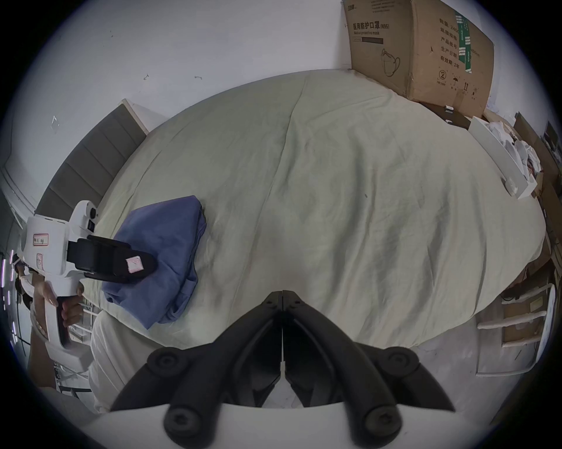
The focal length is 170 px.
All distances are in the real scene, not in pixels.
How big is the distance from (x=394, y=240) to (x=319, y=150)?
18.4cm

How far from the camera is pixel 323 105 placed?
0.352 metres

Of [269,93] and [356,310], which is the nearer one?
[356,310]

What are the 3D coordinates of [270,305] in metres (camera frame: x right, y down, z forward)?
(-0.006, 0.045, 0.086)

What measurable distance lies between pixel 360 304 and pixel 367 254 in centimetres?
5.5

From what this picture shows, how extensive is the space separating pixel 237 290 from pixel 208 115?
0.660m

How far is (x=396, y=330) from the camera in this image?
0.388 feet

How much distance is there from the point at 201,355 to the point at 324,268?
0.477 feet

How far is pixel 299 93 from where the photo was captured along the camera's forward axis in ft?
1.432

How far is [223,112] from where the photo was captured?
19.52 inches

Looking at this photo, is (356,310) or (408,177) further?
(408,177)

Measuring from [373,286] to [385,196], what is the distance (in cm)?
12.1

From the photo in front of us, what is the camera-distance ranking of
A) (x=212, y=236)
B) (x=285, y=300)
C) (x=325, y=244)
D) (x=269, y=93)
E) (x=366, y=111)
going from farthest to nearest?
(x=269, y=93) → (x=366, y=111) → (x=212, y=236) → (x=325, y=244) → (x=285, y=300)

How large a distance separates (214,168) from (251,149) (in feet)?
0.272

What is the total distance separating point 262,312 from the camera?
0.079 metres

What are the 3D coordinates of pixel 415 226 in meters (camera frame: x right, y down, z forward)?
(0.168, 0.002, 0.164)

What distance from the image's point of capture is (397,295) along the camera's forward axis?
13.5 centimetres

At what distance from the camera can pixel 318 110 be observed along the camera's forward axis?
0.343 meters

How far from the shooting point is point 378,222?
0.179 meters

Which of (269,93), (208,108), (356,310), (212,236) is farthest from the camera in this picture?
(208,108)

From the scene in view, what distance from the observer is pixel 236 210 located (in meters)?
0.234

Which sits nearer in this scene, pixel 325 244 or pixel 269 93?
pixel 325 244

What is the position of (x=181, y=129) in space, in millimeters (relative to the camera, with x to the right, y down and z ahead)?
(-416, -398, 538)
